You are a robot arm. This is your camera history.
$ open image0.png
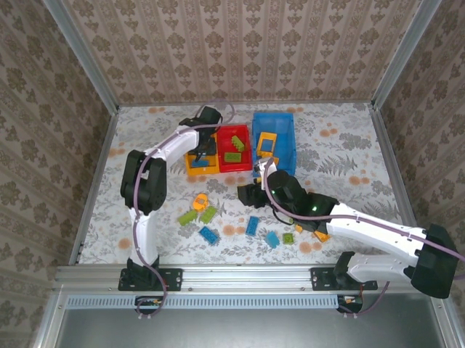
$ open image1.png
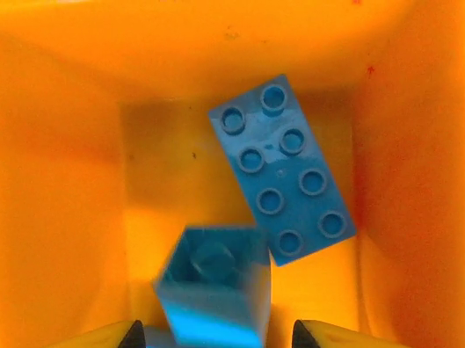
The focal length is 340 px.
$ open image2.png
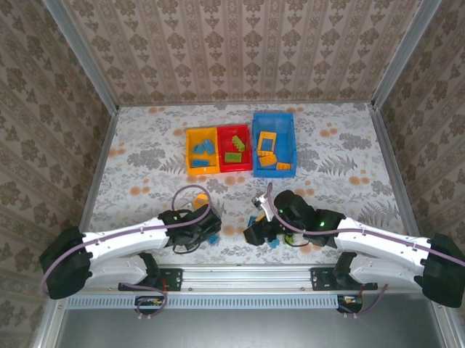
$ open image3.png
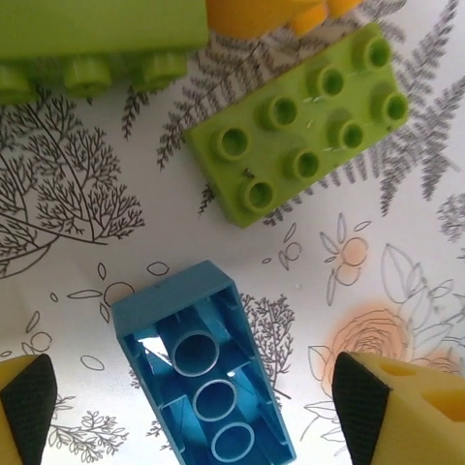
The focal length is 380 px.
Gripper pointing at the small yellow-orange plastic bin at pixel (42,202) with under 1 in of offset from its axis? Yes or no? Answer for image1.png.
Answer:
No
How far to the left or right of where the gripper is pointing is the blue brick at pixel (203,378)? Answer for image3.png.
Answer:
Right by 0.1 in
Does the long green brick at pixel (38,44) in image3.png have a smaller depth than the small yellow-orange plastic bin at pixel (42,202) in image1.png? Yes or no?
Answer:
Yes
